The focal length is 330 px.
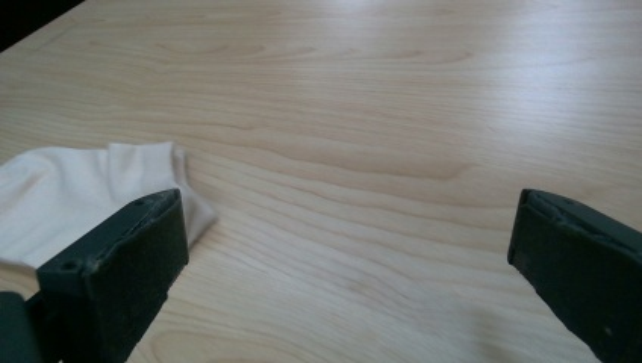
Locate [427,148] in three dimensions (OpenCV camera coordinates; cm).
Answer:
(5.7, -1.7, 17.5)

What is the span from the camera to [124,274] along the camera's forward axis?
0.064m

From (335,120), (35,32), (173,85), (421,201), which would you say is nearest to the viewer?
(421,201)

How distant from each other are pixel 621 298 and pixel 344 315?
9.1 cm

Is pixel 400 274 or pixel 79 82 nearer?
pixel 400 274

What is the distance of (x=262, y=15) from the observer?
333 millimetres

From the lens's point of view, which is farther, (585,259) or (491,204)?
(491,204)

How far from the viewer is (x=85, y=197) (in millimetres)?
206

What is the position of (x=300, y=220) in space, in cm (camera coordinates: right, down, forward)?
(-1.0, 1.9, 16.5)

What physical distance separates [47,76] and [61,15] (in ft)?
0.734

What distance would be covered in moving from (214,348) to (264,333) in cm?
2.2

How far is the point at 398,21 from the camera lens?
26.5 cm

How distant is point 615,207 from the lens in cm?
13.4

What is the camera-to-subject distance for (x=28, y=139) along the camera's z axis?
10.96 inches

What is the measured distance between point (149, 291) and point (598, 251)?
0.303ft

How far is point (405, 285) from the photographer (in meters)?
0.133

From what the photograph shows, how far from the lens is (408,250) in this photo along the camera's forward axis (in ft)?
0.465

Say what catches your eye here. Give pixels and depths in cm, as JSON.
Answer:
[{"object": "sock", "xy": [84, 200], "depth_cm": 20.5}]
